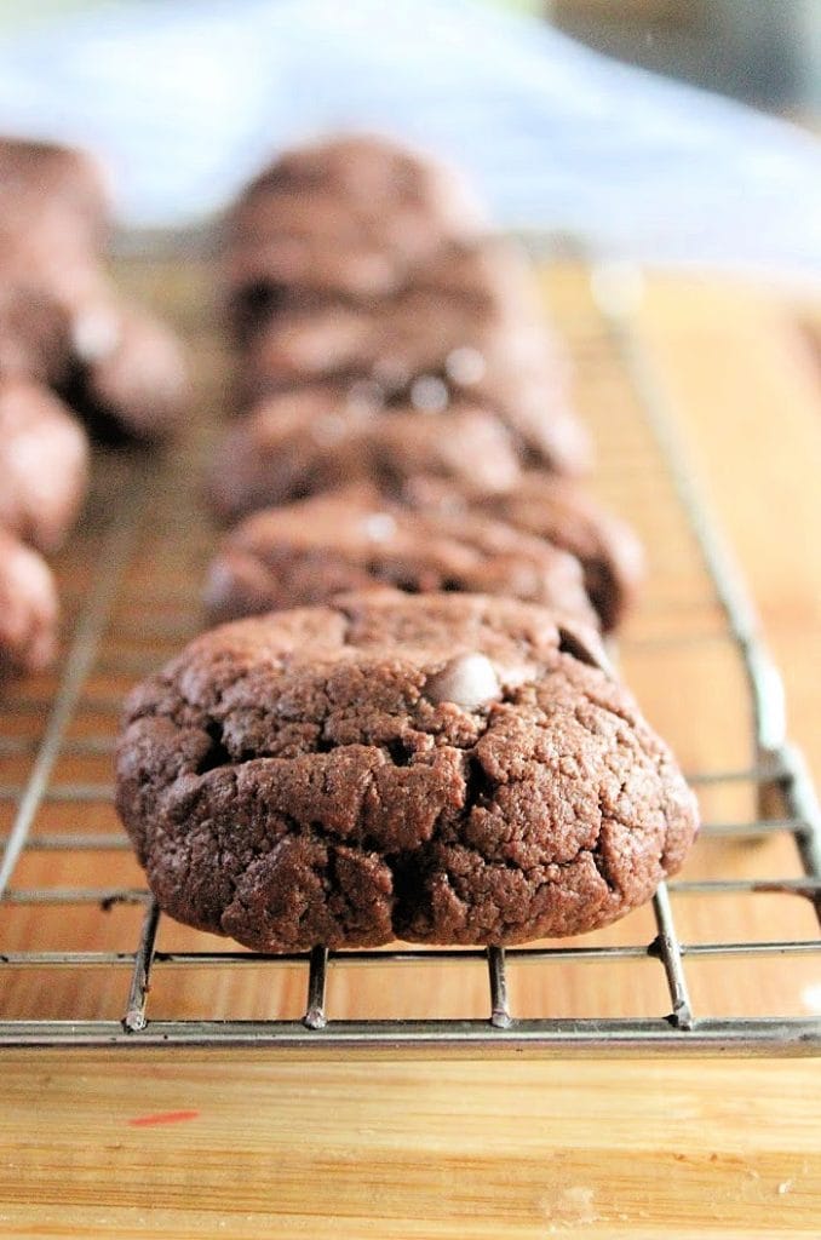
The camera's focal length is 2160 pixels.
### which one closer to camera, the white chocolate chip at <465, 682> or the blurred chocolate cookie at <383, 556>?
The white chocolate chip

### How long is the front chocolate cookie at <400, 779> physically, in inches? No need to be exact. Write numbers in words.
Three inches

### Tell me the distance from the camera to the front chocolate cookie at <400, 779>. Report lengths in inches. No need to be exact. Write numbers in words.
Ten inches

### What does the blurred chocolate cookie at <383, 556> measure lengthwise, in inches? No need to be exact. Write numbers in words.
Two inches

